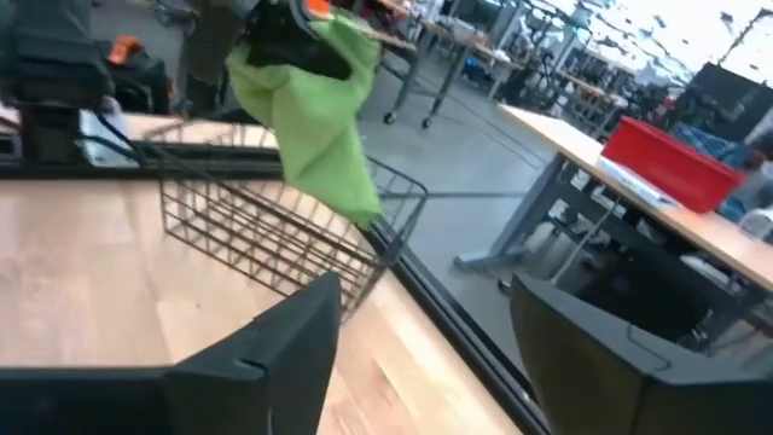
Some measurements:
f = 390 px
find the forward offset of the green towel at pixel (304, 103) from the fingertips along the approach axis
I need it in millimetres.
229
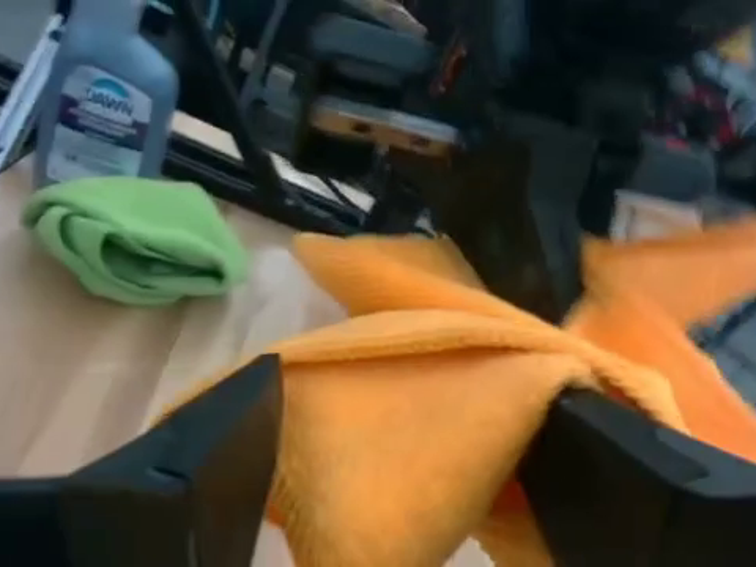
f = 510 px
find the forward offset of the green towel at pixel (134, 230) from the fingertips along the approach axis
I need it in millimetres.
233
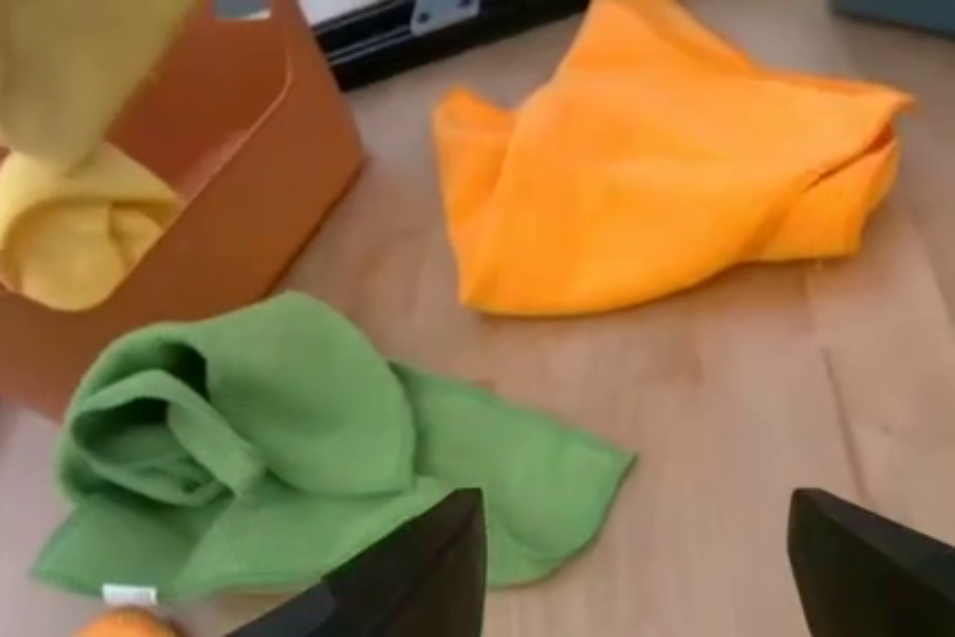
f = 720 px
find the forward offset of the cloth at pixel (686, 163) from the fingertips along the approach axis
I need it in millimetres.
239
